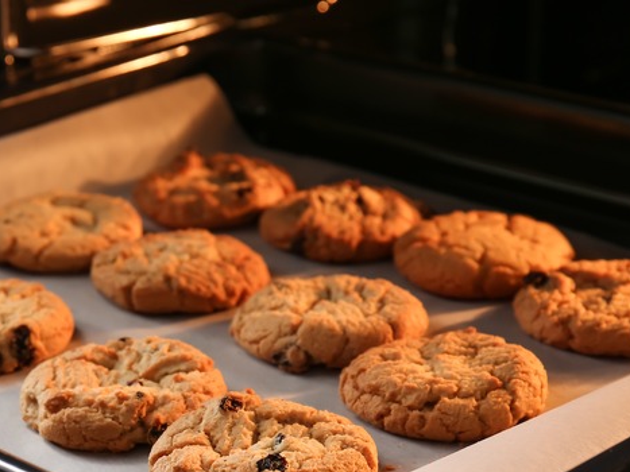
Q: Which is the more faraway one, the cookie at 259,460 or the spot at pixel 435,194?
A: the spot at pixel 435,194
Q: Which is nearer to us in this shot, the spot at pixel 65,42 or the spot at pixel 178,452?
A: the spot at pixel 178,452
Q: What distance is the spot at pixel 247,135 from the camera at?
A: 113 cm
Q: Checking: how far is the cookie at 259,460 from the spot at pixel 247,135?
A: 39 cm
